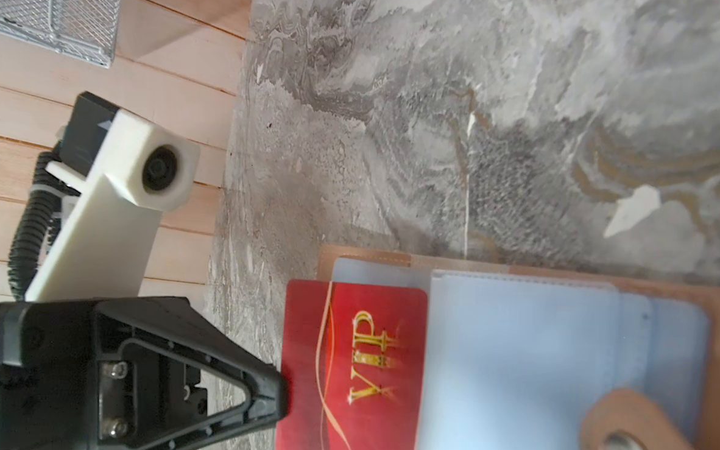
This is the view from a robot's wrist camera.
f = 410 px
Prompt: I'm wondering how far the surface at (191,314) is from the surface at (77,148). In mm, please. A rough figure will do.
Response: Looks like 77 millimetres.

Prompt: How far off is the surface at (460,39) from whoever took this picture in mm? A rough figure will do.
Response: The surface at (460,39) sits about 161 millimetres away.

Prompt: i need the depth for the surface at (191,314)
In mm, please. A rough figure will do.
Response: 153 millimetres, roughly.

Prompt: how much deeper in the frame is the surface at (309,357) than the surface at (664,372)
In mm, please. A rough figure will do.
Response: That's about 58 millimetres.

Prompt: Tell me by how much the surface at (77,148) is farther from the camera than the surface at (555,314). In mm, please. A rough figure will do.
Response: Depth difference is 68 millimetres.

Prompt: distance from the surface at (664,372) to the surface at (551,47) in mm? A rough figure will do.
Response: ~87 millimetres

